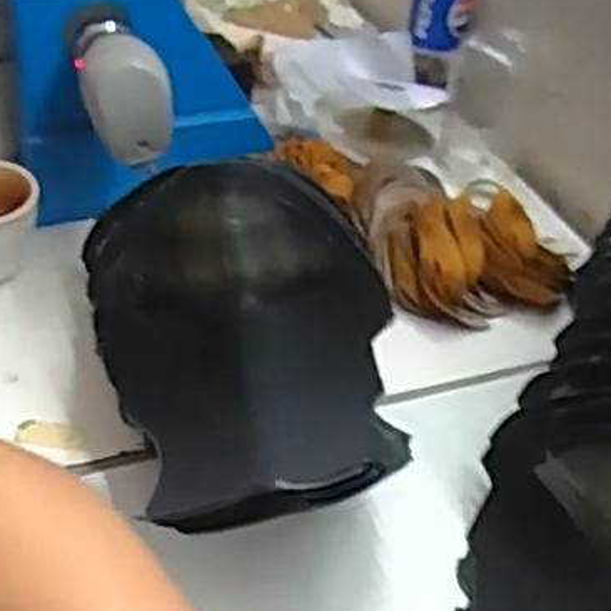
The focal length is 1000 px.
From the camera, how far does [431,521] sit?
60.4 cm

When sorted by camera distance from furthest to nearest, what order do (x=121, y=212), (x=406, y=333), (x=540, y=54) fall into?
(x=540, y=54) > (x=406, y=333) > (x=121, y=212)

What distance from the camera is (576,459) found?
20.60 inches

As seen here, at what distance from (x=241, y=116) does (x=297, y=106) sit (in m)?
0.137

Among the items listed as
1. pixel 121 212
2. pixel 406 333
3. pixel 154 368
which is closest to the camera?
pixel 154 368

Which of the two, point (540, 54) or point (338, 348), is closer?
point (338, 348)

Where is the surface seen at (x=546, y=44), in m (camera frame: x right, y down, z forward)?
(0.209, -0.228, 0.878)

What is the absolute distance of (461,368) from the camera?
0.720 m

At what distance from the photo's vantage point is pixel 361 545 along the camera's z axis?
0.577 metres

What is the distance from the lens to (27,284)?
744mm

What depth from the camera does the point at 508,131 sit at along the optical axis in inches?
36.99

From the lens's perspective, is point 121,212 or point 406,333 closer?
point 121,212

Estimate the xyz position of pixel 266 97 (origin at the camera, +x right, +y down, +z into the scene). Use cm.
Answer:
(-3.8, -20.0, 95.5)

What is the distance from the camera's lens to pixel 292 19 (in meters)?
1.142

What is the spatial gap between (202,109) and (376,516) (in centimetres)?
36.8

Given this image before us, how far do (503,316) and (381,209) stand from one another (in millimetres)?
130

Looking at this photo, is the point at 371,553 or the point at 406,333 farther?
the point at 406,333

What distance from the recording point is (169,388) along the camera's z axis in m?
0.562

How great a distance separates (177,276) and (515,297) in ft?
1.080

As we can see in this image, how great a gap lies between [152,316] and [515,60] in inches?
18.24

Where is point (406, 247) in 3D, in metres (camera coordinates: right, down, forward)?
(0.077, -0.045, 0.775)

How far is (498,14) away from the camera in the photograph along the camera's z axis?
922mm

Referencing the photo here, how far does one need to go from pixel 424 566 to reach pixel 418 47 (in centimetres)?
55.4
